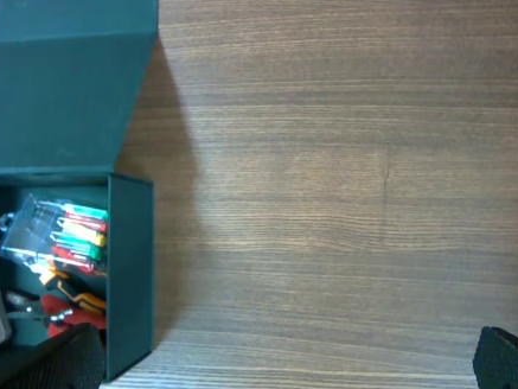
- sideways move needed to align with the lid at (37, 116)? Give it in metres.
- Probably 0.247 metres to the left.
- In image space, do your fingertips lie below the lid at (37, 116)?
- Yes.
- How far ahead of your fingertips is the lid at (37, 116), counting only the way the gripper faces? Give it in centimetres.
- Approximately 29.6 centimetres.
